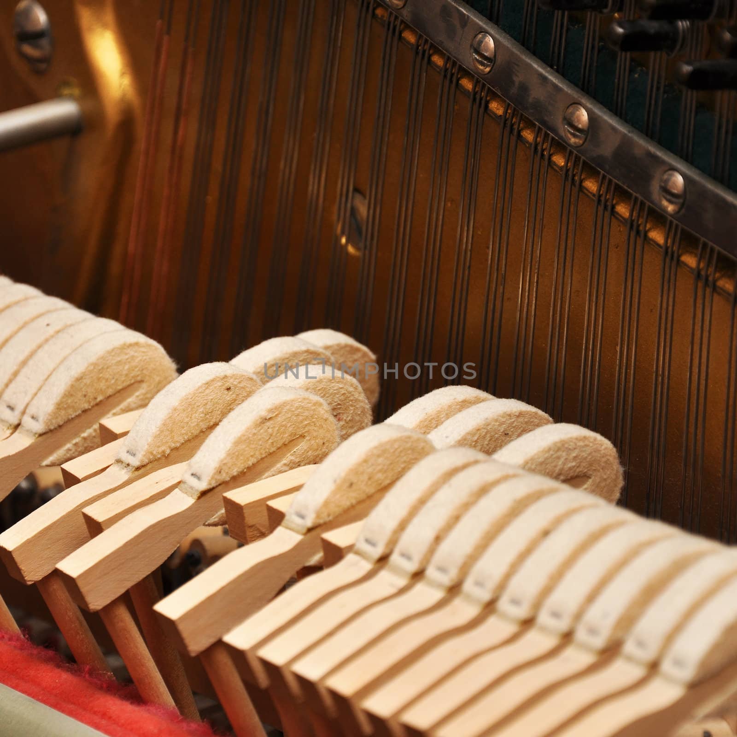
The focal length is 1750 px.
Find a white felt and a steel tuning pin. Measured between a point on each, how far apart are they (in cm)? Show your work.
White felt: pixel (264, 438), depth ≈ 50.7 cm
Steel tuning pin: pixel (647, 35), depth ≈ 51.5 cm
Difference across the image ≈ 16.3 cm
Depth difference = 51.5 − 50.7 = 0.8 cm
Straight-line distance = √(difference across the image² + depth difference²) = √(16.3² + 0.8²) = 16.3 cm
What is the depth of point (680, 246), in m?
0.529
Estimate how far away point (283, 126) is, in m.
0.651
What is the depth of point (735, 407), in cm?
52.5
